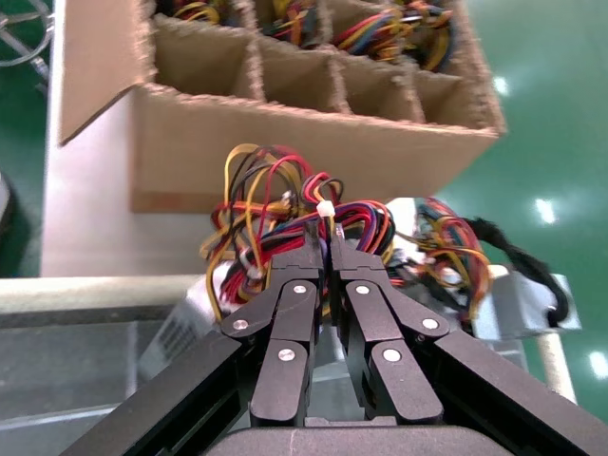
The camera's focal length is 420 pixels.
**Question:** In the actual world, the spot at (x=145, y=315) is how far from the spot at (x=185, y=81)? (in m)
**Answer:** I get 0.245m.

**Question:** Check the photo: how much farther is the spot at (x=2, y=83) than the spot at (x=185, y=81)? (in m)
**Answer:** The spot at (x=2, y=83) is 0.758m farther back.

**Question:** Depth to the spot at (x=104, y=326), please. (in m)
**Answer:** It's roughly 0.413m from the lens.

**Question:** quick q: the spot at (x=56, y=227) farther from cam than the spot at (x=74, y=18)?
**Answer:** Yes.

